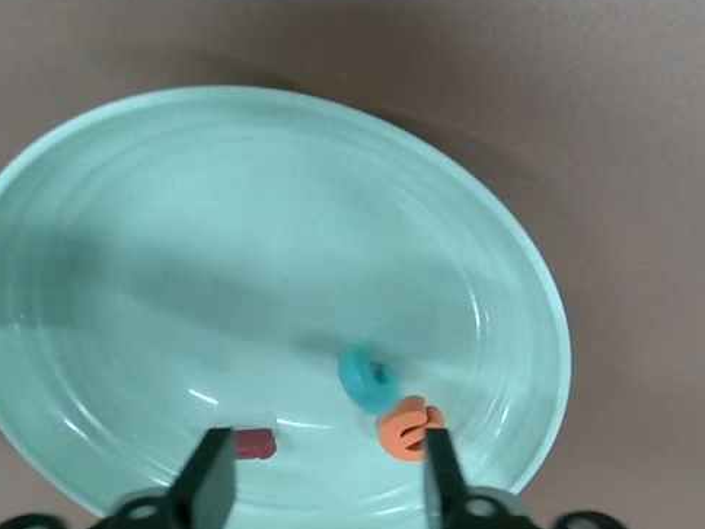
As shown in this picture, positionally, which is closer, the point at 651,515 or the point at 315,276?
the point at 315,276

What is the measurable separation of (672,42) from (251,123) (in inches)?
4.63

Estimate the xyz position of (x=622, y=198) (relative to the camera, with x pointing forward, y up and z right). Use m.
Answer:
(0.173, 0.020, 0.084)

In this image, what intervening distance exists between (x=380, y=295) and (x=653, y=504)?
158 millimetres

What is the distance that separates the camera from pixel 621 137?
16.3cm

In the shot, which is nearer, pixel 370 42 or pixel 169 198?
pixel 370 42

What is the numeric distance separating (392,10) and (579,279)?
0.346 feet

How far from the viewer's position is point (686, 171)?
16.7 centimetres

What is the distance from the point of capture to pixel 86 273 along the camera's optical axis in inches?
7.60

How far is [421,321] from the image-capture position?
195mm

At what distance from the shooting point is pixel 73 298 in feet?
0.646

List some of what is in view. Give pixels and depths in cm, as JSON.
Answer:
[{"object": "green plate", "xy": [156, 252], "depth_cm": 18.9}]

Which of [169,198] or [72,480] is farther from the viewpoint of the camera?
[72,480]

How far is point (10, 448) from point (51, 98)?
16.4cm

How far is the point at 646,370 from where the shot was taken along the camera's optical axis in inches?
8.08

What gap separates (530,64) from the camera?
155 millimetres

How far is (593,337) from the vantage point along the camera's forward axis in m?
0.199

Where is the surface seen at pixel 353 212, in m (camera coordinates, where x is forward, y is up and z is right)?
(0.176, 0.016, 0.000)
